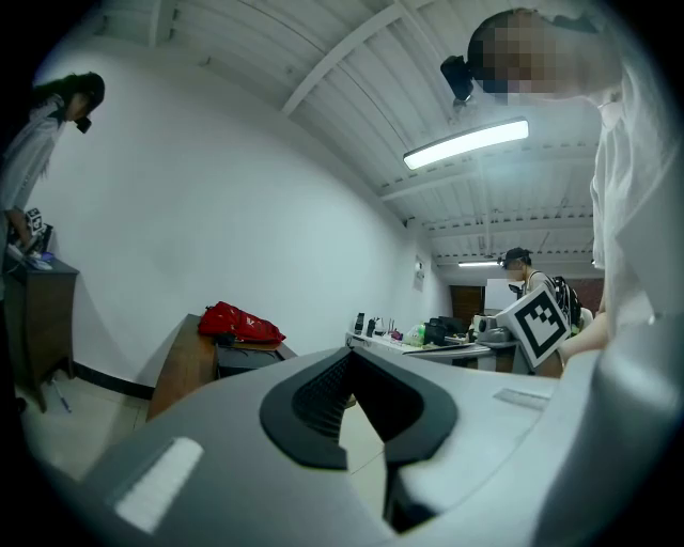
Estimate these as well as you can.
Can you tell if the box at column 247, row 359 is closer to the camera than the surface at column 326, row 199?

yes

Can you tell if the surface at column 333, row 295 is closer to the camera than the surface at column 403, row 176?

yes

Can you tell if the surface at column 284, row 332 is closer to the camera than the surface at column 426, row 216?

yes

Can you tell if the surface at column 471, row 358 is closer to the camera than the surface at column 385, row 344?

yes

